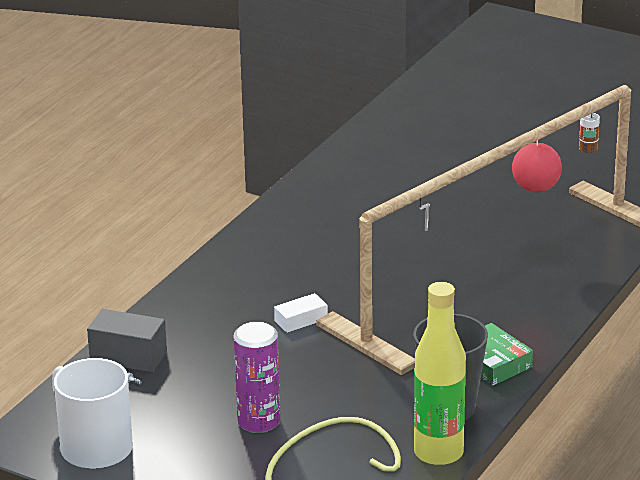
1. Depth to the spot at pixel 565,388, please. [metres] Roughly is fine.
3.9
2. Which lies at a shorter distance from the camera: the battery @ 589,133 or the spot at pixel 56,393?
spot at pixel 56,393
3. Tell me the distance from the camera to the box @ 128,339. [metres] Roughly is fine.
2.7
